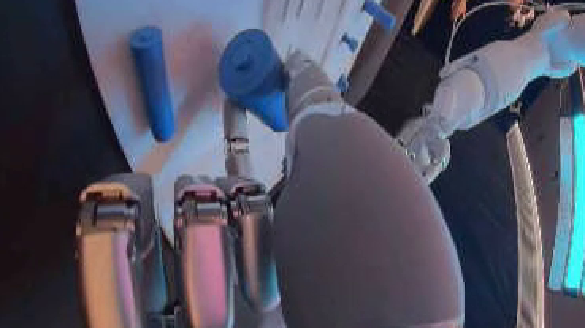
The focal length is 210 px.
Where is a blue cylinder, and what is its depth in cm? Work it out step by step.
Pixel: (152, 81)
Edges: (143, 28), (162, 142)
Size in the image = sqrt((162 - 143)^2 + (142 - 28)^2) = 116 px
Actual size ≈ 5.1 cm
Depth = focal length * actual size / size in the image = 210 * 5.1 / 116 = 9.2 cm
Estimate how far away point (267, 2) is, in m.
0.131
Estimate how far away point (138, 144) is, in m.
0.114
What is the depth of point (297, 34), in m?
0.156
